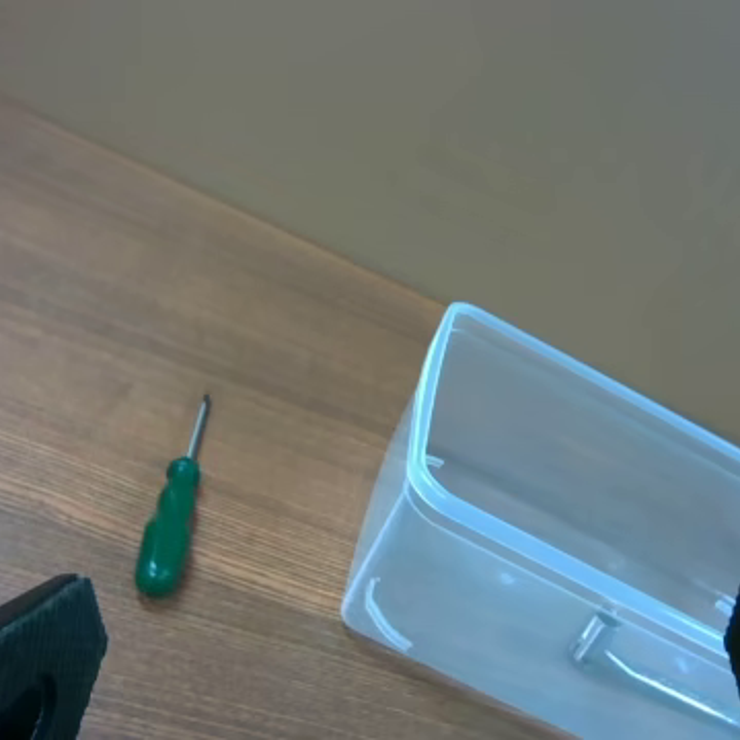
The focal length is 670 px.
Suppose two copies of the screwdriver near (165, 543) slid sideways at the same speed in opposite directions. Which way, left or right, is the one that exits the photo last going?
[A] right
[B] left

A

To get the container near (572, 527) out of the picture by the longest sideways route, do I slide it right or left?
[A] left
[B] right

A

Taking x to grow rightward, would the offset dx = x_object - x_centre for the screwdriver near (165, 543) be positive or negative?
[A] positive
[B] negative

B

